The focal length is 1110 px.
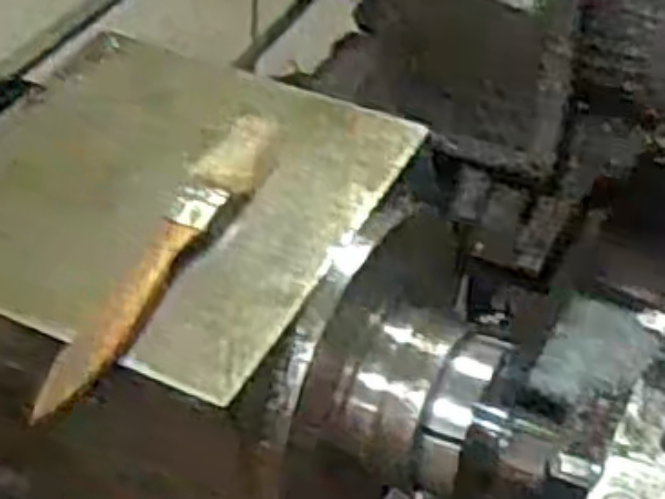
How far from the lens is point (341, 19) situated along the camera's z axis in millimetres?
803

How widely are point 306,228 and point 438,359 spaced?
0.07 m

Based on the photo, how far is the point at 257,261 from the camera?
1.394ft

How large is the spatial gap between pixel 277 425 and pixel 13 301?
0.13 metres

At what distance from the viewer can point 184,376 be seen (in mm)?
394

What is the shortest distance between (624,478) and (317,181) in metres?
0.17

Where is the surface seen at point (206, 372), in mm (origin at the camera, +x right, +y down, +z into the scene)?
(-44, 43, 393)

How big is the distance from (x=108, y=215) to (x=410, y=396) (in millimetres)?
162

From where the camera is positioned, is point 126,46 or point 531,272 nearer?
point 126,46

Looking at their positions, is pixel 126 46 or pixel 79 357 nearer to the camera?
pixel 79 357

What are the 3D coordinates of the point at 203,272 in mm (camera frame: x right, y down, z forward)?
(-48, 9, 423)

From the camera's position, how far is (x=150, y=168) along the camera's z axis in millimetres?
514

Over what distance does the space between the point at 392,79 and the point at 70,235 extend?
0.29 metres

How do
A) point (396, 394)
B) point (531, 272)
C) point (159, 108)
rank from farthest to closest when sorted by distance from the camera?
point (531, 272) > point (159, 108) > point (396, 394)

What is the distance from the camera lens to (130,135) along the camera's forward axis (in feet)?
1.69

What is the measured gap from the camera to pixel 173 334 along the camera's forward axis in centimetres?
40.5

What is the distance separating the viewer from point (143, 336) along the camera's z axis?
0.40 m

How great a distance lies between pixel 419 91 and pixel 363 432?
32.3 cm

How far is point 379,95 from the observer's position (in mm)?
721

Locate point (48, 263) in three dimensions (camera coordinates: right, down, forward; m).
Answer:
(-0.117, 0.006, 0.474)

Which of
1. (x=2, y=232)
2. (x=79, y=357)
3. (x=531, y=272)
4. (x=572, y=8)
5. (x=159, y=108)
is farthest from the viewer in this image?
(x=531, y=272)

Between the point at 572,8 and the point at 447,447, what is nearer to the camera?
the point at 447,447

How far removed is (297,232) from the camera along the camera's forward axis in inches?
17.02
